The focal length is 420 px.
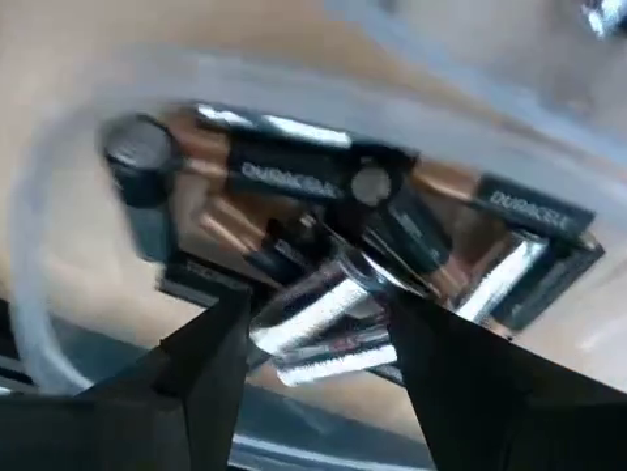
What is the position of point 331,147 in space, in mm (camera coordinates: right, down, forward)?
(4, -21, 100)

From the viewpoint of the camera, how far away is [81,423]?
0.111 feet

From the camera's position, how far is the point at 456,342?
77mm

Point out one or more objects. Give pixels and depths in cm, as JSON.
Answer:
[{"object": "batteries", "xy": [320, 274], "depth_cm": 11.2}]

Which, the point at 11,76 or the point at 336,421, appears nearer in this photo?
the point at 11,76

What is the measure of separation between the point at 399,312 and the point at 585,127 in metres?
0.06

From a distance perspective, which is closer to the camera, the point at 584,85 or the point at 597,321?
the point at 584,85

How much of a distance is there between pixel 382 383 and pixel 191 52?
133mm

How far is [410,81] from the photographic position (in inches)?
3.95

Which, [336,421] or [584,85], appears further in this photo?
[336,421]

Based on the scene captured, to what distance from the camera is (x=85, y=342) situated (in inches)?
5.92

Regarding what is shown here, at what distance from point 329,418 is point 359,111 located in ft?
0.45

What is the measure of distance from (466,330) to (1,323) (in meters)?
0.15

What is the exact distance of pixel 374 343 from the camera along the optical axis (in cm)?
12.7

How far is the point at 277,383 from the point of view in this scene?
0.17 m

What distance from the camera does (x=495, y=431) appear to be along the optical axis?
0.214 ft

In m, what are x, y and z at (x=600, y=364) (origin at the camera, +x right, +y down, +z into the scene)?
(0.105, 0.048, 0.162)

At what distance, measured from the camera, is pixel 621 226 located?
124 mm
